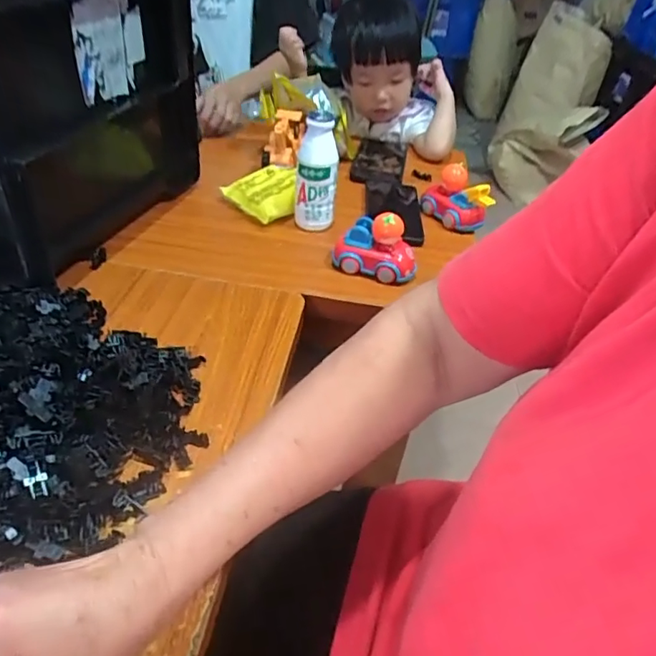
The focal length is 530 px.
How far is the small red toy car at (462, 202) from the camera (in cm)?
73.4
